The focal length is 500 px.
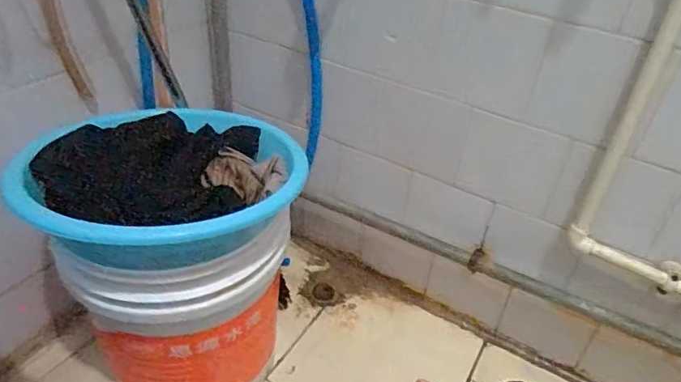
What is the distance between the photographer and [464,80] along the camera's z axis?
739 millimetres

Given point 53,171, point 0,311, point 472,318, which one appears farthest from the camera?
point 472,318

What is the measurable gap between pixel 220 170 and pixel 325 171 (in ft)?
1.062

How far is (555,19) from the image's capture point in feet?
2.047

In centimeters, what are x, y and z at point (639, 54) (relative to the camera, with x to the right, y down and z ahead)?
(35.5, -16.2, 57.3)

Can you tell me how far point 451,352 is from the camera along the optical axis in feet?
3.016

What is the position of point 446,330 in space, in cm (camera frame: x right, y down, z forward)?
(20.5, 27.0, 95.0)

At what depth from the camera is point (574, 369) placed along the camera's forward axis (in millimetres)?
892

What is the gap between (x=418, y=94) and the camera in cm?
78.7

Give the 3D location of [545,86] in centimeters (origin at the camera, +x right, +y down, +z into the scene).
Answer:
(28.3, -14.5, 67.1)

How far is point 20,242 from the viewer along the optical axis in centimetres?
78.1

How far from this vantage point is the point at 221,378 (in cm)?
74.5

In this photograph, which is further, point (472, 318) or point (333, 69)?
point (472, 318)

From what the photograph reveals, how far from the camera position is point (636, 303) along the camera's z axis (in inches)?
29.39

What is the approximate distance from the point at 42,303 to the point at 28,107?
0.342 m

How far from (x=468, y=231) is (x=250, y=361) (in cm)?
41.9

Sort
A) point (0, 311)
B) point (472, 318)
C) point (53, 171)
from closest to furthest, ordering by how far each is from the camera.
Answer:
point (53, 171) → point (0, 311) → point (472, 318)

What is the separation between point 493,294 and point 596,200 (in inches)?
12.40

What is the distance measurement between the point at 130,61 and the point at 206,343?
471 millimetres

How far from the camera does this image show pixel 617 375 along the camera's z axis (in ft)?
2.828

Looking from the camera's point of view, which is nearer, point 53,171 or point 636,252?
point 53,171

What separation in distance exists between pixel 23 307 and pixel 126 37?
46.5cm
